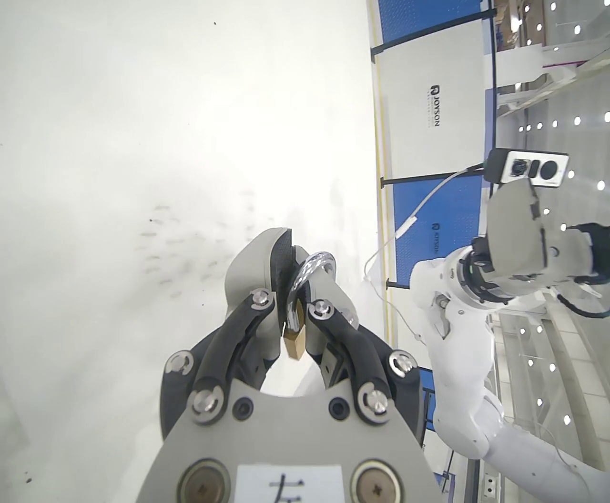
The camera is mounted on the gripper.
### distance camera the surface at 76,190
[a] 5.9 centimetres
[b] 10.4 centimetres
b

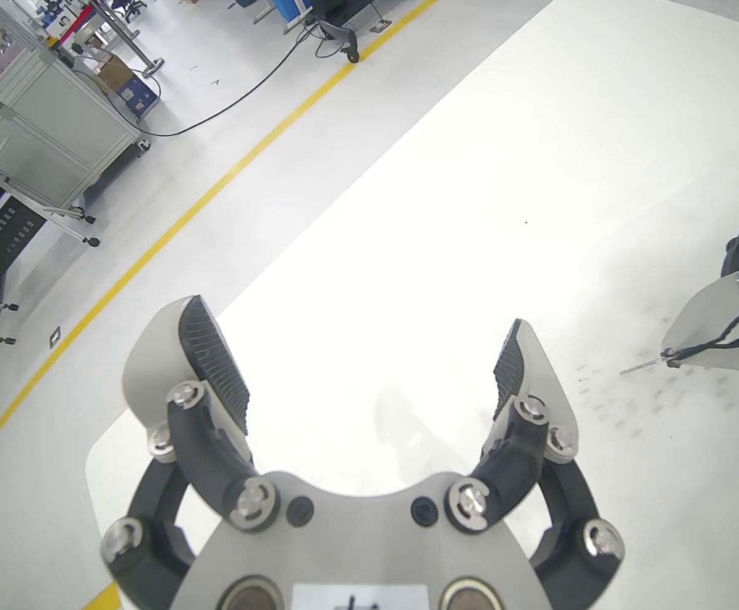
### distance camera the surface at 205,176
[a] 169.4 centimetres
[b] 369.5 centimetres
a

